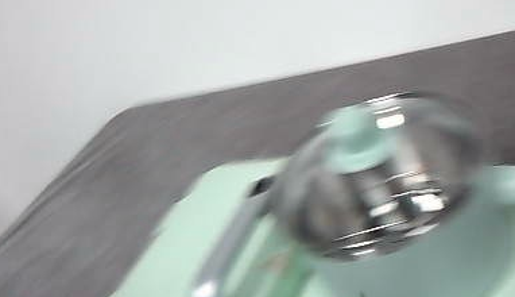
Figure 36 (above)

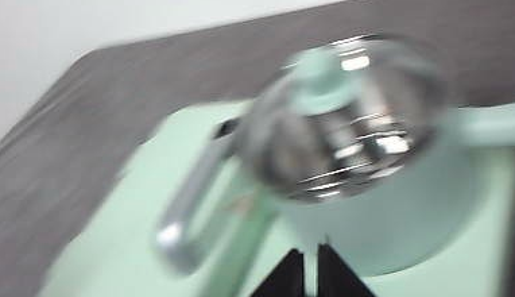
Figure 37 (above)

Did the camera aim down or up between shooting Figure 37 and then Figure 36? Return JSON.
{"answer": "up"}
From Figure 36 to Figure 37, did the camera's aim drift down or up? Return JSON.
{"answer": "down"}
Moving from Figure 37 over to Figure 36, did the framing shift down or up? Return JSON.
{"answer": "up"}
